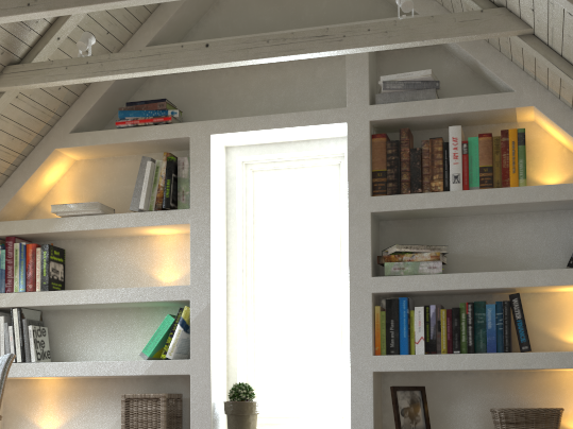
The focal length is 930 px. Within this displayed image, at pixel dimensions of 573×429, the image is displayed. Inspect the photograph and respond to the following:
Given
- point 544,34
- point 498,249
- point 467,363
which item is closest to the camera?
point 544,34

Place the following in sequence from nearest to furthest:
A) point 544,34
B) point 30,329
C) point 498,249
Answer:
1. point 544,34
2. point 498,249
3. point 30,329

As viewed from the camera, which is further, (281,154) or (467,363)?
(281,154)

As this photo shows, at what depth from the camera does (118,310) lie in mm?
4306

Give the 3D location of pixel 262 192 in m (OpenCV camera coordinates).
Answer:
(-0.11, -0.10, 4.40)

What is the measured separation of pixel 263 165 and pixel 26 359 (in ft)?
4.57

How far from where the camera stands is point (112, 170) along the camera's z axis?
4.45 meters

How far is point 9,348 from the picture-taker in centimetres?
421

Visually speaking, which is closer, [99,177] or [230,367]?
[230,367]

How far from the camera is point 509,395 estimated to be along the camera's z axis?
3772 millimetres

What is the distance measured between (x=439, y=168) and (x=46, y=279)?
1819mm

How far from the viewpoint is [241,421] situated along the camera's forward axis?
387 centimetres

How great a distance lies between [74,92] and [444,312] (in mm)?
1913

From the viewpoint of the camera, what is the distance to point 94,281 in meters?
4.37

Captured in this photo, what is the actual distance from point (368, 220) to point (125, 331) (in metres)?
1.26

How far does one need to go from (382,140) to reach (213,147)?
74 cm

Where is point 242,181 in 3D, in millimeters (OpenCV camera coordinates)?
(-200, -149, 4341)

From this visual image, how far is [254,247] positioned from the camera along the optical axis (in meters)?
4.30

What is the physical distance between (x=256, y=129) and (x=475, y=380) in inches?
55.4

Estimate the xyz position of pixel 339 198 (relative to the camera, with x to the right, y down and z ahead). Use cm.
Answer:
(24, -7, 423)

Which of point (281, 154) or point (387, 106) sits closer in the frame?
point (387, 106)

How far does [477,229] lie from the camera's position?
394 centimetres

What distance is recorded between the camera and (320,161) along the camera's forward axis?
4.27 metres
